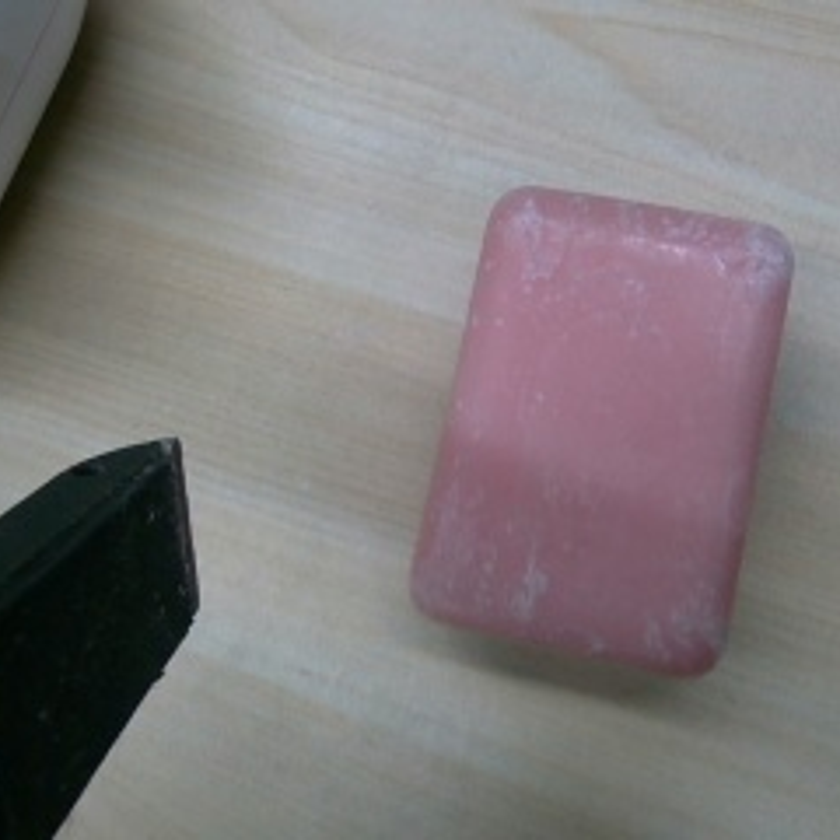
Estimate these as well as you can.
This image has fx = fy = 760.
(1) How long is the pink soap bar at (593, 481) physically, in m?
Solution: About 0.073 meters, I think.
